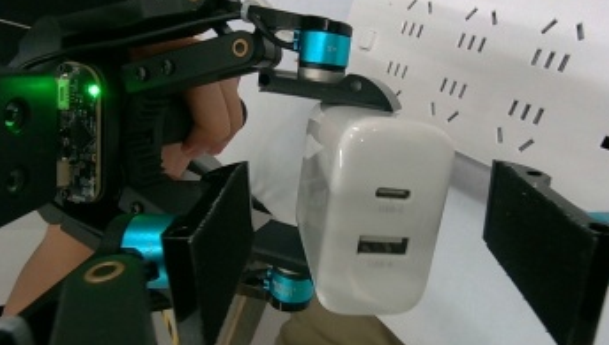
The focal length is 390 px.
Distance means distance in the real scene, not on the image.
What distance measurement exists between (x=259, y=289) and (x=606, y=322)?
15.9 centimetres

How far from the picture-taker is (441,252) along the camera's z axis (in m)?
0.233

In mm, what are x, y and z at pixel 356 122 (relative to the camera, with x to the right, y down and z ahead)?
(11, -11, 81)

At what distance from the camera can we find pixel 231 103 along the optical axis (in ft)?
0.638

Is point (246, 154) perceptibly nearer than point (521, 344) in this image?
No

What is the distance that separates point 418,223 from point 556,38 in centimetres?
13.8

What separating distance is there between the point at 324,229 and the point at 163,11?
0.293 ft

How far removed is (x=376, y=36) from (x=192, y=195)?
0.164 metres

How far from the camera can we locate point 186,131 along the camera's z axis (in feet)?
0.607

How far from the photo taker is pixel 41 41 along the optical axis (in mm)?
142

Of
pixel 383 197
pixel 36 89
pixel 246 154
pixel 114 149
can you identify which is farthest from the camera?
pixel 246 154

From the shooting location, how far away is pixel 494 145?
184 millimetres

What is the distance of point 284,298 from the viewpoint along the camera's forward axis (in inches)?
5.03

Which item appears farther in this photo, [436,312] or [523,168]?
[436,312]

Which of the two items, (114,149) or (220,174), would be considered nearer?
(220,174)

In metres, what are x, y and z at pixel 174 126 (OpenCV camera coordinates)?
(-0.059, -0.021, 0.177)

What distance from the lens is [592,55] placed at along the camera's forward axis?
0.153m

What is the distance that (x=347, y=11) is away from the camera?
31.0 centimetres

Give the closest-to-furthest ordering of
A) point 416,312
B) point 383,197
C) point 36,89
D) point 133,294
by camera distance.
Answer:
point 133,294 → point 383,197 → point 36,89 → point 416,312

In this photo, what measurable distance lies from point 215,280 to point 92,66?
98 millimetres

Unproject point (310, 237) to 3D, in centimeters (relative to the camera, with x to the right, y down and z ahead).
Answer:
(0.2, 1.7, 10.3)

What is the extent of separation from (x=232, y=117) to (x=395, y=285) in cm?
13.3

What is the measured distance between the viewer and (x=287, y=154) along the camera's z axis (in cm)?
36.0
